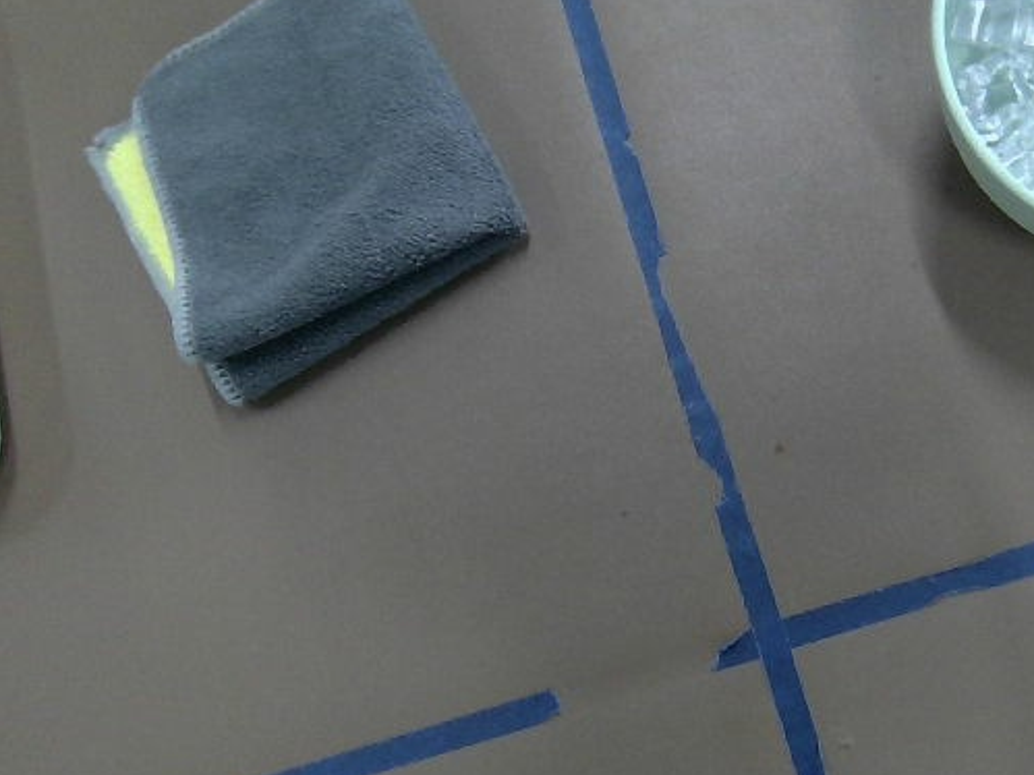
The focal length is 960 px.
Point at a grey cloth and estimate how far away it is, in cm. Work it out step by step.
Pixel: (330, 183)
Edge pixels: (175, 249), (451, 81)
Size in pixels = sqrt((451 - 175)**2 + (249 - 81)**2) = 323 px
Real size ~ 11.3 cm
Depth = focal length * real size / size in pixels = 960 * 11.3 / 323 = 33.6 cm
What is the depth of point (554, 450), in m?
0.322
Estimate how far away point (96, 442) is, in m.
0.346
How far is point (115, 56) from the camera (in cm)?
36.5
